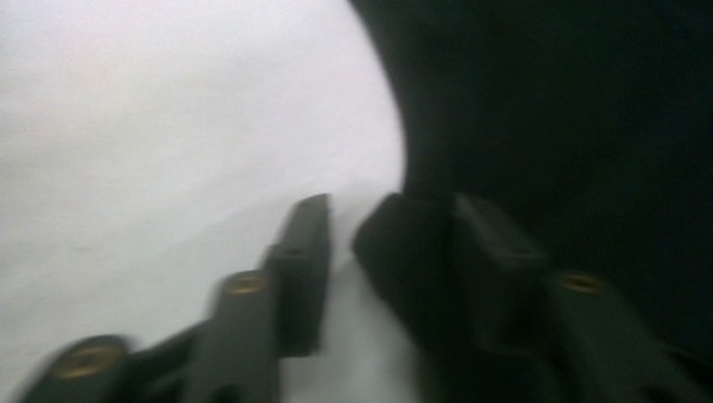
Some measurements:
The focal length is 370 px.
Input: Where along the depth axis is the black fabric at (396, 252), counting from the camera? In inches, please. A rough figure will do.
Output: 5
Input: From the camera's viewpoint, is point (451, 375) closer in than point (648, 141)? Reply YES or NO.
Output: YES.
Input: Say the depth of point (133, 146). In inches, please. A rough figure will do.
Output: 5
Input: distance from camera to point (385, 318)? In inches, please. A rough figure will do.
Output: 5
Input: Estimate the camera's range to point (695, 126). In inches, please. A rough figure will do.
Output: 7
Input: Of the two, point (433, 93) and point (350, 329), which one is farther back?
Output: point (433, 93)
